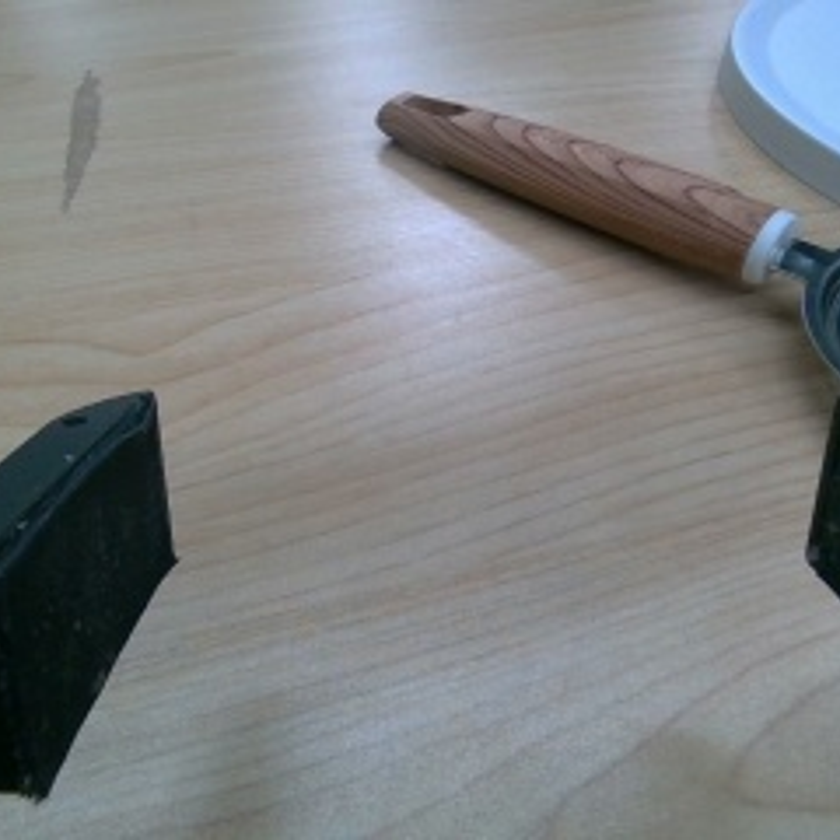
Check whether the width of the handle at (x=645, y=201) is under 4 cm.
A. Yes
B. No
A
